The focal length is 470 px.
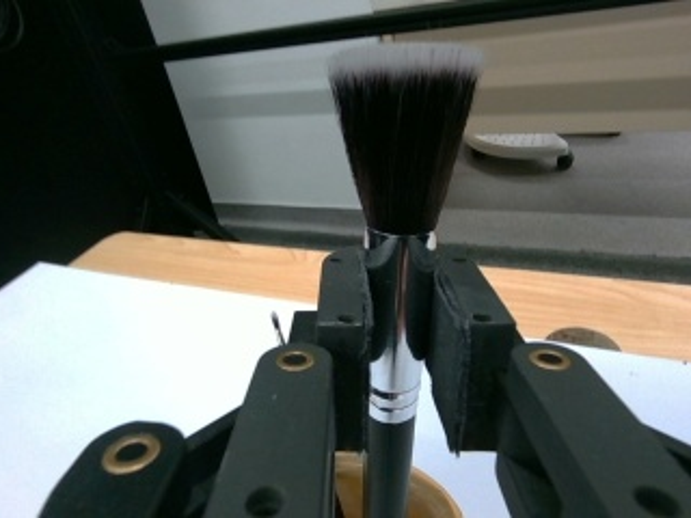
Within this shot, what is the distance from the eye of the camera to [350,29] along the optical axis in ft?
3.201

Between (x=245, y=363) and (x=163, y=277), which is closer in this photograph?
(x=245, y=363)

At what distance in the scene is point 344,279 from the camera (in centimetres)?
9.2

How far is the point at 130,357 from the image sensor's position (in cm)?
36.7

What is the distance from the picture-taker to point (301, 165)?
5.182 ft

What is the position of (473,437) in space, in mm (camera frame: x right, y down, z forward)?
(22, 30, 80)

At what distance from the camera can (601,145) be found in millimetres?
1806

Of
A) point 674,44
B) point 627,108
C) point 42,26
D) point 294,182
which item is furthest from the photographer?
point 294,182

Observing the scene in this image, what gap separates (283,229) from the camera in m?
1.722

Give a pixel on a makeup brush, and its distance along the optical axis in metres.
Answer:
(400, 216), 0.085 metres

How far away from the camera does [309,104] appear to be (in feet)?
4.727

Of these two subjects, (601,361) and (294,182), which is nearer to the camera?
(601,361)

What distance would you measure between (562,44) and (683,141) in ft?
3.079

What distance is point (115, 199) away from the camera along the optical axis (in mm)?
1493

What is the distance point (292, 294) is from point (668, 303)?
0.959 ft

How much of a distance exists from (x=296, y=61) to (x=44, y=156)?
2.470ft

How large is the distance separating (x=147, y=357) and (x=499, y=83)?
116.7 cm

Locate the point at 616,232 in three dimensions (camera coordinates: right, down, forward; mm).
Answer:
(798, -79, 1362)
